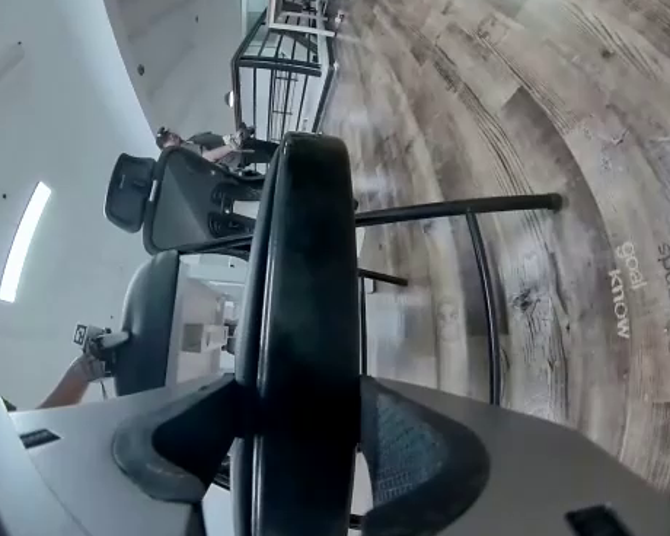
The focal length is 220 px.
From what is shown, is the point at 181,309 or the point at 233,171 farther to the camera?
the point at 233,171

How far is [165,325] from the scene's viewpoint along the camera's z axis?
1.240 ft

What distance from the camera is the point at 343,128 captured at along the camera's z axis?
1.416 m

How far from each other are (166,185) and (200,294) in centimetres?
49.3

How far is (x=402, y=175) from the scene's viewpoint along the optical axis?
718mm

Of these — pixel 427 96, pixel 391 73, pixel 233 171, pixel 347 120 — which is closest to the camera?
pixel 427 96

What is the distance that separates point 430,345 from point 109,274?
16.536ft

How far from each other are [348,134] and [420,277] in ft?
3.615

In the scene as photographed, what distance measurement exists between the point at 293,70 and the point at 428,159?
2.186 metres

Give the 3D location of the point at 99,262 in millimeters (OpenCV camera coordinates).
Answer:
(-4127, -91, 2588)

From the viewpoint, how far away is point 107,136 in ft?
5.695

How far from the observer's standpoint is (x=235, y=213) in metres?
0.912

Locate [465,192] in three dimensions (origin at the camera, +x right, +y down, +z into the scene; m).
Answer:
(0.298, -0.166, 0.463)

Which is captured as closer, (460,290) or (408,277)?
(460,290)

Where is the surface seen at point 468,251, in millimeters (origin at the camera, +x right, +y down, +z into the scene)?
(293, -36, 461)

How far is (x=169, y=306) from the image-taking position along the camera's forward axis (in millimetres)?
391

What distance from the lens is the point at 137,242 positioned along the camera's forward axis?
3.689 metres

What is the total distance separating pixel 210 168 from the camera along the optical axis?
875mm

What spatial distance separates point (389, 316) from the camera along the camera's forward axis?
74.4 cm

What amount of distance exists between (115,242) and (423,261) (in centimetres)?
503.7

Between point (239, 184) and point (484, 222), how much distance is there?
3.278 feet

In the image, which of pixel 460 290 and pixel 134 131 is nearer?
pixel 460 290

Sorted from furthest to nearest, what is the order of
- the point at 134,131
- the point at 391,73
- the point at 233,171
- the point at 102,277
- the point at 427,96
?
the point at 102,277 → the point at 134,131 → the point at 233,171 → the point at 391,73 → the point at 427,96
